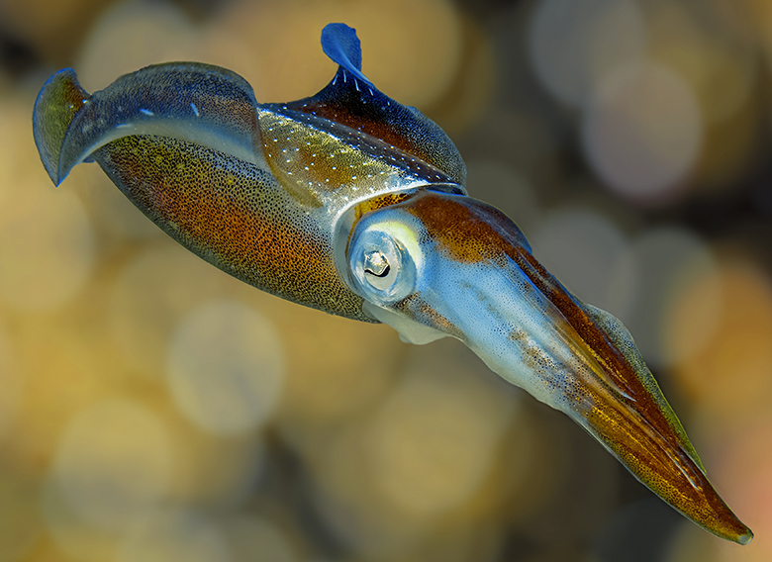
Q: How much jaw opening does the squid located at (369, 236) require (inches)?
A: Best guess: 1.9in.
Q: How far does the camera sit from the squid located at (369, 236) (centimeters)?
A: It's about 11.6cm away.
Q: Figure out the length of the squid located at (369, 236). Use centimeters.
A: My estimate is 18.0cm.
